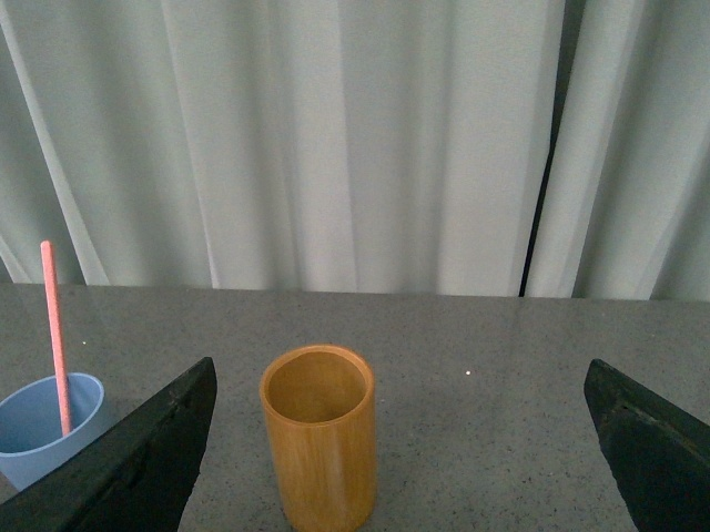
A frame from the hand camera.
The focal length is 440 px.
1. Which sits further from the lens, the spot at <256, 488> or the orange-brown wooden cylindrical holder?
the spot at <256, 488>
2. Which object lies further away from the lens, the pink stick or the spot at <107, 238>?
the spot at <107, 238>
